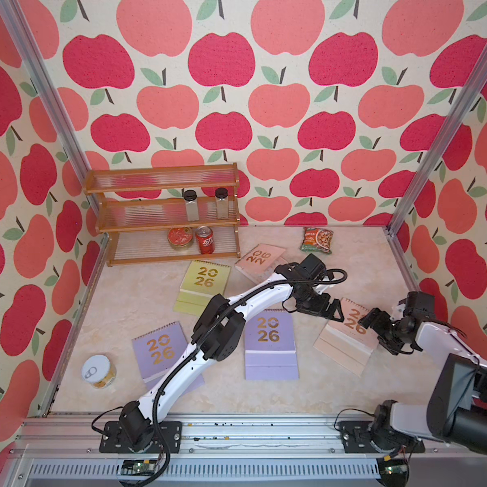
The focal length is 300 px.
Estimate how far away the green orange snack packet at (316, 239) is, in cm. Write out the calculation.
Actual size ≈ 11.4 cm
Endpoints: (301, 237), (331, 241)
Size in the image = √((331 - 301)² + (241 - 237)²) = 30 px
Distance = focal length · actual size / size in the image = 300 · 11.4 / 30 = 114.0 cm
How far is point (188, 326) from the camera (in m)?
0.95
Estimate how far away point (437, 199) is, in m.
1.00
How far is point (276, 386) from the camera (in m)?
0.84
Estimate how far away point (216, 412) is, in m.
0.80
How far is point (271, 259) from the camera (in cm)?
105.1
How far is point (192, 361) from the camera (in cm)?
65.1
